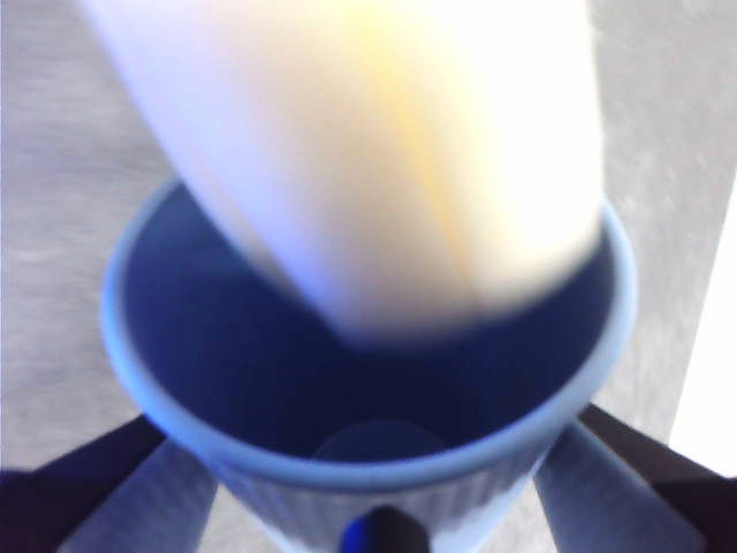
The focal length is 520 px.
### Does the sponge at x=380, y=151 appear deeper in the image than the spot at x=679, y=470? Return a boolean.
True

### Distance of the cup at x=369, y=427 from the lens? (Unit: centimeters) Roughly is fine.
Roughly 16 centimeters.

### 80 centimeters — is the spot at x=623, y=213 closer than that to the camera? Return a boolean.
True

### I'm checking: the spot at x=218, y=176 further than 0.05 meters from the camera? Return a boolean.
True

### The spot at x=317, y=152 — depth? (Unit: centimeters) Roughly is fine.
Roughly 11 centimeters.

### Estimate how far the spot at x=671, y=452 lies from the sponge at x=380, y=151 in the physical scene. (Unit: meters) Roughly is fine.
Roughly 0.08 meters.

